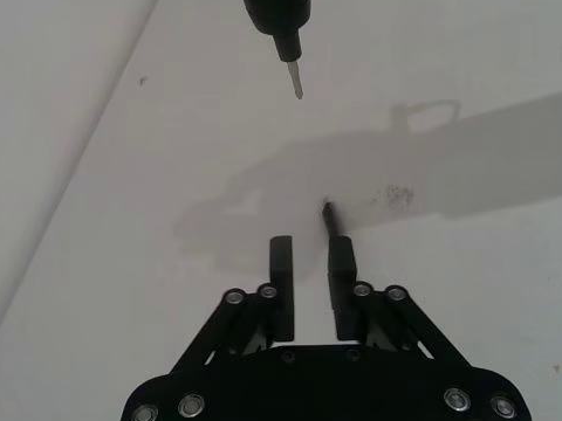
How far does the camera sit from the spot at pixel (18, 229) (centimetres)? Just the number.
40.3
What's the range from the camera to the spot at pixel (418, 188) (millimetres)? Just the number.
279
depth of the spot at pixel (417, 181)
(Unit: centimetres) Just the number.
28.1
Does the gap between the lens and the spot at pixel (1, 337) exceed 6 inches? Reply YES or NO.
YES.
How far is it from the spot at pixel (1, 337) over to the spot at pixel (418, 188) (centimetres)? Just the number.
32.5
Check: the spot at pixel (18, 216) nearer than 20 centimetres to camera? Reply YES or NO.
NO.
